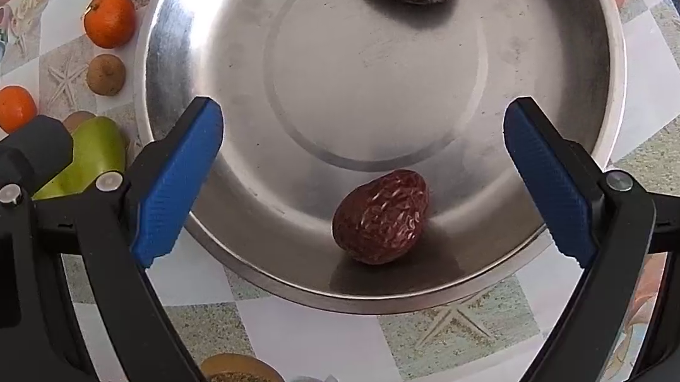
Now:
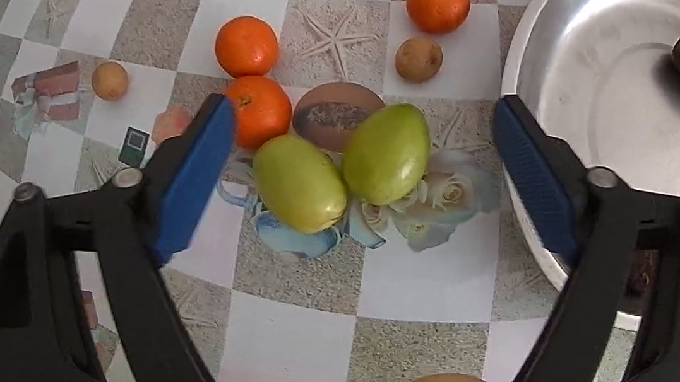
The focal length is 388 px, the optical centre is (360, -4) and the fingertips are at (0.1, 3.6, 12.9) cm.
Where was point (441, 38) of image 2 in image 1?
[122, 48]
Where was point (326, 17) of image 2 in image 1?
[59, 63]
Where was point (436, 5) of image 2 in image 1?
[93, 25]
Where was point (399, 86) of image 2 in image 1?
[105, 101]
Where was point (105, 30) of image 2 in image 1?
out of view
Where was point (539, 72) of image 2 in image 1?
[191, 48]
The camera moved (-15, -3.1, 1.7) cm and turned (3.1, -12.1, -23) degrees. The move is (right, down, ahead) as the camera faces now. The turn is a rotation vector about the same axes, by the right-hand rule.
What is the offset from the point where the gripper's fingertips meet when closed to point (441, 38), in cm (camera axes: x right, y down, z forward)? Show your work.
Match in image 1: (122, 48)
Lens distortion: too large to triangulate
Depth by eye ≈ 22.0 cm
Right of the camera = (x - centre x) · depth / focal length = (441 - 360) · 22.0 / 388 = 4.6 cm
Down from the camera = (y - centre y) · depth / focal length = (38 - (-4)) · 22.0 / 388 = 2.4 cm
Offset = (right, down, depth) - fingertips = (4.6, 2.4, 22.0) - (0.1, 3.6, 12.9) = (4.5, -1.2, 9.1) cm
Would closing now pinch that exact spot? no
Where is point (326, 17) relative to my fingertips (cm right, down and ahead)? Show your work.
Match in image 1: (59, 63)
Lens distortion: too large to triangulate
Depth by eye ≈ 23.7 cm
Right of the camera = (x - centre x) · depth / focal length = (326 - 360) · 23.7 / 388 = -2.1 cm
Down from the camera = (y - centre y) · depth / focal length = (17 - (-4)) · 23.7 / 388 = 1.3 cm
Offset = (right, down, depth) - fingertips = (-2.1, 1.3, 23.7) - (0.1, 3.6, 12.9) = (-2.2, -2.3, 10.8) cm
Would closing now pinch that exact spot? no
